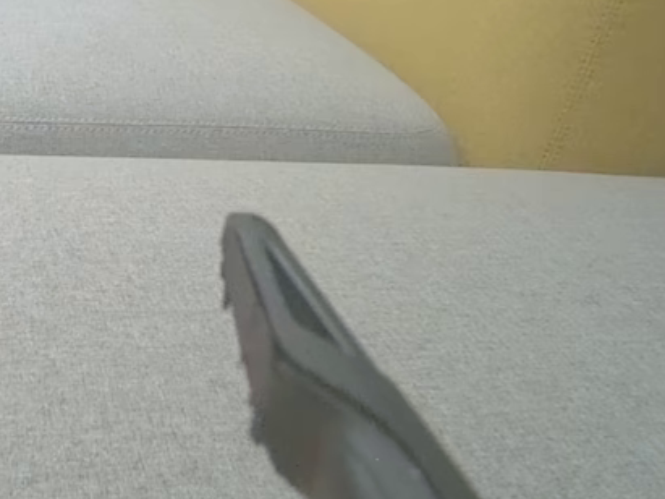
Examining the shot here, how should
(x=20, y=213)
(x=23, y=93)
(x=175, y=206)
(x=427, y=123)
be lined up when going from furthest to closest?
(x=427, y=123) → (x=23, y=93) → (x=175, y=206) → (x=20, y=213)

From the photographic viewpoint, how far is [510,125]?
834 millimetres

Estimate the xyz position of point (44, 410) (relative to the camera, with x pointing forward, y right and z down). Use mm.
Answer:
(283, -103, 61)

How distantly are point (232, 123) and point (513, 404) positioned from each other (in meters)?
0.400

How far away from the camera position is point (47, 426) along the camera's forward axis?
27.8 centimetres

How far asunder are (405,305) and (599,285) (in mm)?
120

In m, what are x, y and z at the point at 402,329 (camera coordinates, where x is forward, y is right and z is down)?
(0.388, 0.028, 0.035)

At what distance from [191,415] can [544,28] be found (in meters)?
0.601

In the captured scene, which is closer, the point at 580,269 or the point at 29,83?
the point at 580,269

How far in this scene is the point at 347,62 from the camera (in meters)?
0.853

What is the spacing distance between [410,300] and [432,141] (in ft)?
1.400

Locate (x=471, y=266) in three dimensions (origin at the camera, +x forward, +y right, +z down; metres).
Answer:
(0.460, 0.068, 0.008)

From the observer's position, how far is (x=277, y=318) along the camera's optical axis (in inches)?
3.57

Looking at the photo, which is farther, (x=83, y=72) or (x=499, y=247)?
(x=83, y=72)

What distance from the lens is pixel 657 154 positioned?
0.841 metres

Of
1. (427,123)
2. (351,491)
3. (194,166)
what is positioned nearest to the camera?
(351,491)

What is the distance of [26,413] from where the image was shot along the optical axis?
0.918 feet

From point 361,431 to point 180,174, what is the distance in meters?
0.436

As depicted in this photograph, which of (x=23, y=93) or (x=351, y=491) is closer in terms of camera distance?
(x=351, y=491)

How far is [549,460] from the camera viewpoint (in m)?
0.343

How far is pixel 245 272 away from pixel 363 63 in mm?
795

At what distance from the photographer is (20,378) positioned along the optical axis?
0.959ft

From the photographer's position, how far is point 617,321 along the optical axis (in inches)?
17.53
